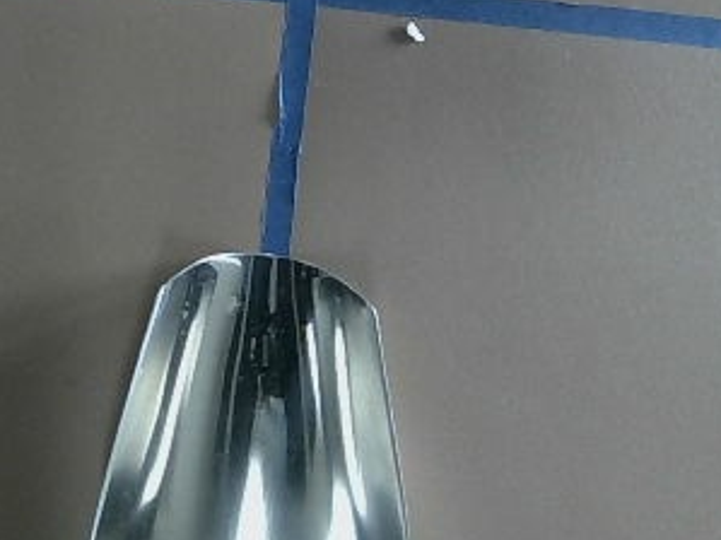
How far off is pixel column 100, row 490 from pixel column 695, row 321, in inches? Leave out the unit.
8.2
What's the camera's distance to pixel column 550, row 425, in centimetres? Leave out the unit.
39.1
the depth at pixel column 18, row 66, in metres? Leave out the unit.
0.359
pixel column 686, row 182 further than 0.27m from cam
Yes.
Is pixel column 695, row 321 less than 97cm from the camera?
Yes.
